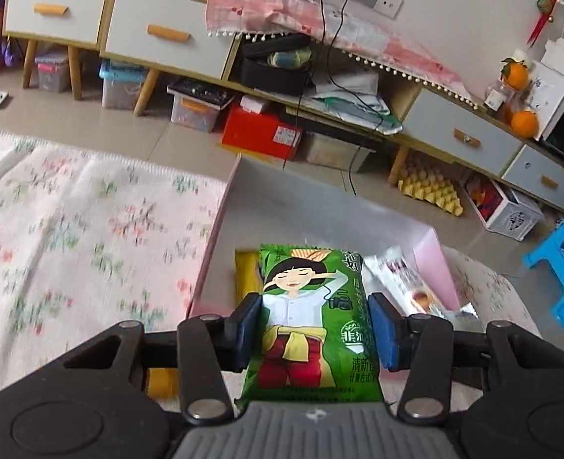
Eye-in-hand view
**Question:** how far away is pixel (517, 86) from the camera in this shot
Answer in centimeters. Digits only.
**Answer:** 102.4

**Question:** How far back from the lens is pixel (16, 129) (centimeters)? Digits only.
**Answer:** 81.3

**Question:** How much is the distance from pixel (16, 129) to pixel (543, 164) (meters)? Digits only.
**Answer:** 1.782

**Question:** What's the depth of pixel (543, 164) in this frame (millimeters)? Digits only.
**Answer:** 1124

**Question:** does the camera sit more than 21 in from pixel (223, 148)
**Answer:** yes

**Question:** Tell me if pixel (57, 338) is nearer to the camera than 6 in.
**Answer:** no

